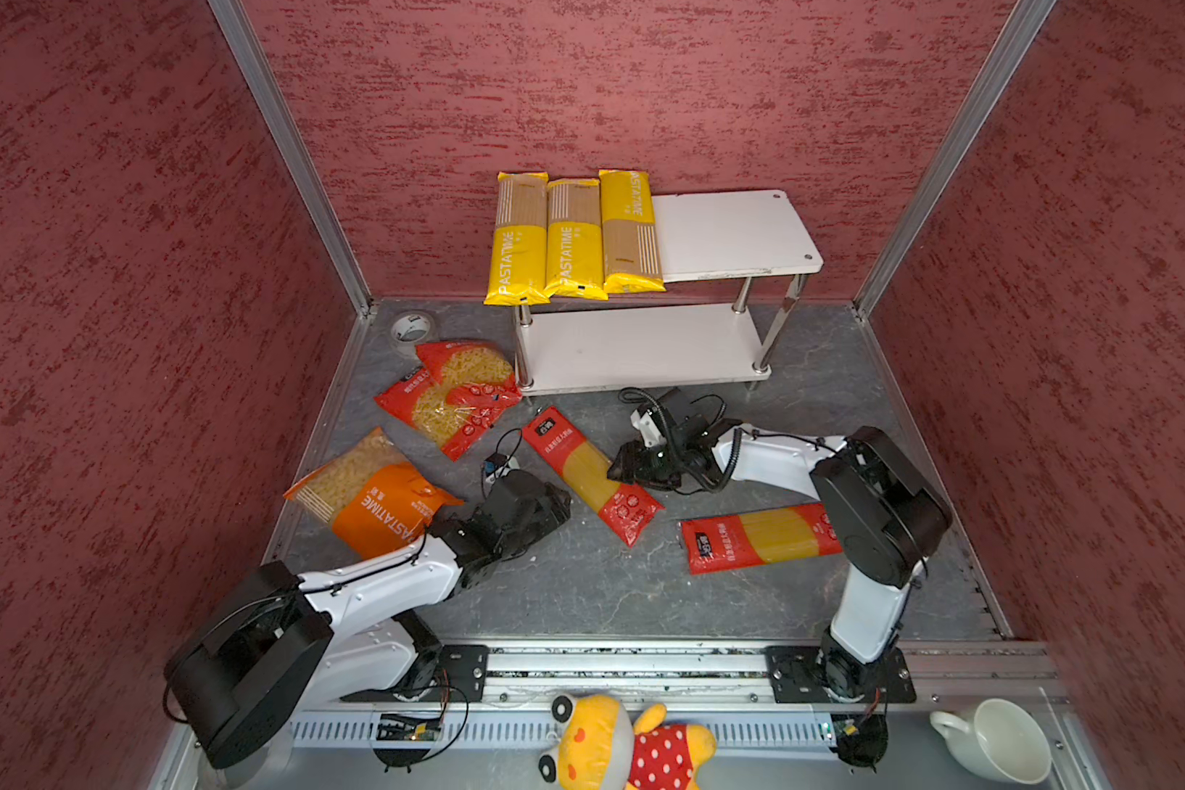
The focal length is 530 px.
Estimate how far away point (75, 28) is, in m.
0.569
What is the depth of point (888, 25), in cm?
80.7
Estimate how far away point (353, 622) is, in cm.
48.3
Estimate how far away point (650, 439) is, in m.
0.863
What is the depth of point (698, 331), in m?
1.111
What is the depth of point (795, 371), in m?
1.109
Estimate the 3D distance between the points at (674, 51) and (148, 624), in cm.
108.6
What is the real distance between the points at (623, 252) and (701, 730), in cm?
64.7
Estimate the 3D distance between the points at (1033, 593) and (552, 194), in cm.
97.8
